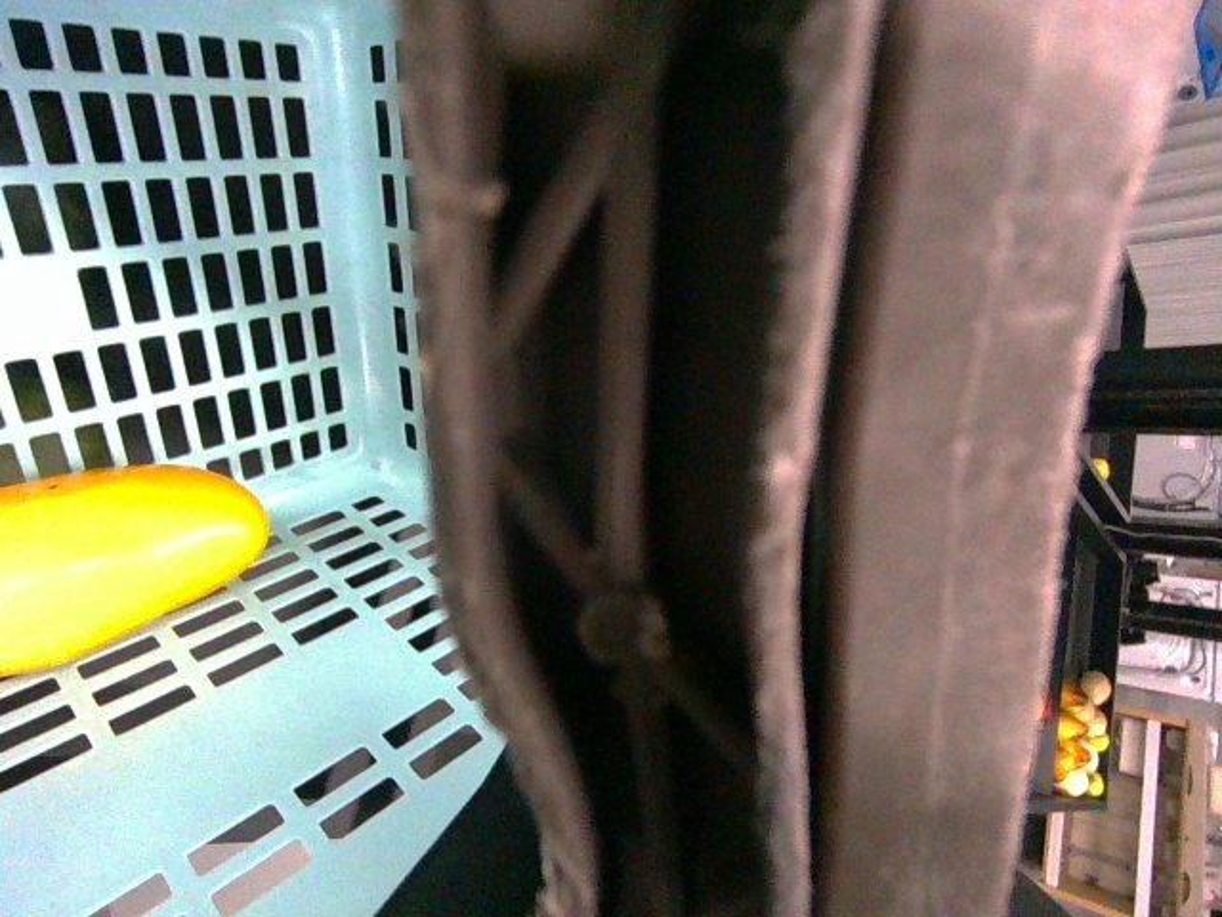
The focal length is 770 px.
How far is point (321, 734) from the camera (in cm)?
23.5
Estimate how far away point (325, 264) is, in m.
0.316
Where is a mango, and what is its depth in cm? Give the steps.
Position in the image: (113, 564)
Edges: (115, 468), (139, 627)
Size in the image = √((139 − 115)² + (627 − 468)²) = 161 px
Actual size ≈ 5.5 cm
Distance = focal length × actual size ÷ size in the image = 770 × 5.5 ÷ 161 = 26.3 cm
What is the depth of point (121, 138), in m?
0.249
